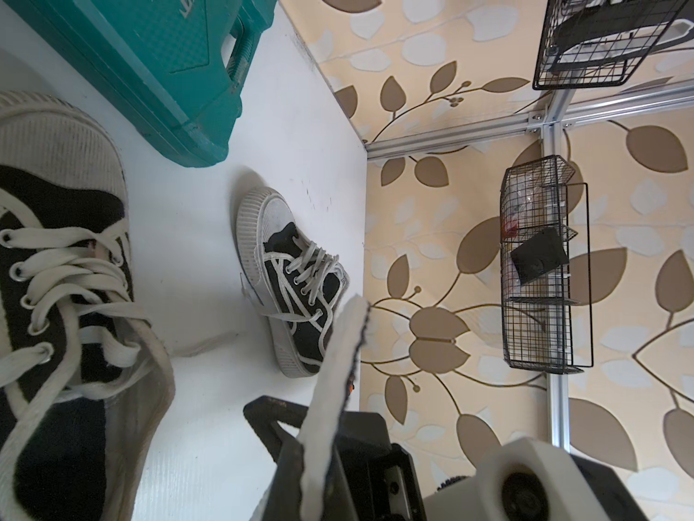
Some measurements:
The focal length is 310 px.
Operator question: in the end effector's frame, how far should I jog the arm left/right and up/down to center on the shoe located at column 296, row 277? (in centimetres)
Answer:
left 1.4 centimeters, down 7.2 centimeters
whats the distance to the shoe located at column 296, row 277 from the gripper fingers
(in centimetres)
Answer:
26.6 centimeters
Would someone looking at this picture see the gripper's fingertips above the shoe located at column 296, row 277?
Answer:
no
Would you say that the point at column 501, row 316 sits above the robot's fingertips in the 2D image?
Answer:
yes
